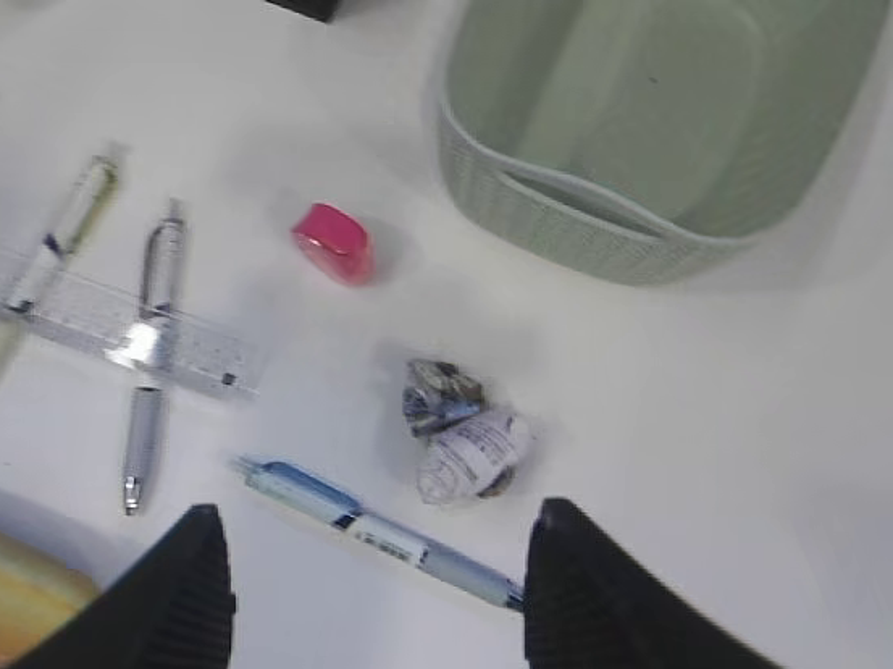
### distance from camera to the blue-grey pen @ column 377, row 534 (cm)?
Around 33.9 centimeters.

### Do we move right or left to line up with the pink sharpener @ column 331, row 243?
Left.

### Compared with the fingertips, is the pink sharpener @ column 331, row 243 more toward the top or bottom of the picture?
Top.

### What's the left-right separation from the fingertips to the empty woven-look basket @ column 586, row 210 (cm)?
Right by 8.7 centimeters.

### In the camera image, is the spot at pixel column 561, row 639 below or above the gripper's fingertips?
Below.

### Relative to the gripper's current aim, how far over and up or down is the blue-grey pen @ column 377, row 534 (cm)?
Right by 0.5 centimeters, then down by 13.5 centimeters.

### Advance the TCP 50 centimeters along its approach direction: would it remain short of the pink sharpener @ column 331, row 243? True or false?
False.

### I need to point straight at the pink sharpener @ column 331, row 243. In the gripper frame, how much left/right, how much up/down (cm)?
Left by 1.3 centimeters, then down by 2.5 centimeters.

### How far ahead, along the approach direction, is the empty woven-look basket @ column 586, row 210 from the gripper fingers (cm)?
Around 20.0 centimeters.

